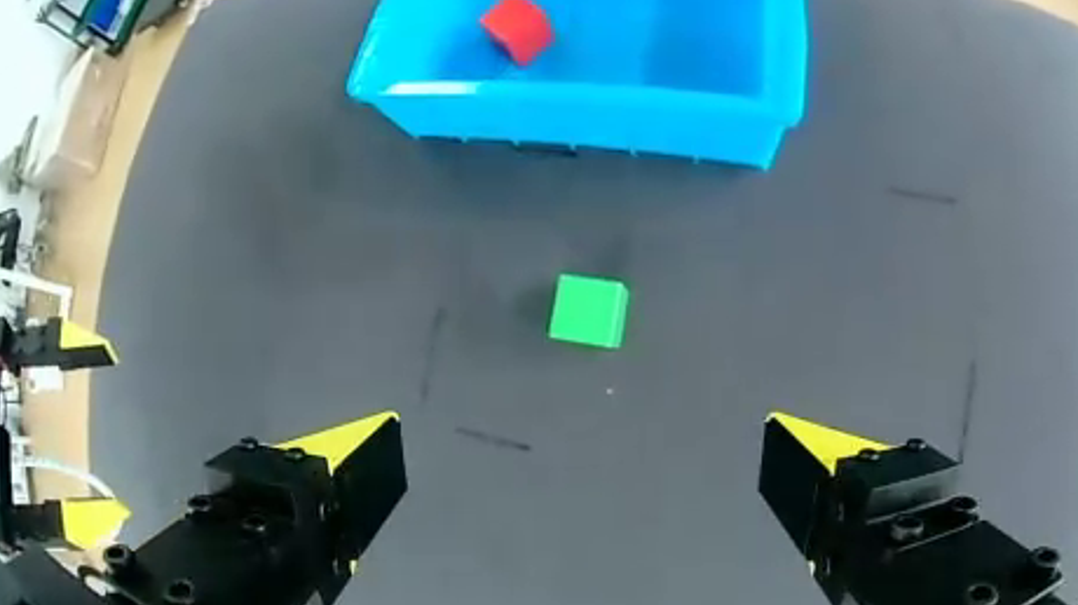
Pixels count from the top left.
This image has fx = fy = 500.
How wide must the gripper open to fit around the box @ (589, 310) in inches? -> 1.4
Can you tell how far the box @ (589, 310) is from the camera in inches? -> 8.9
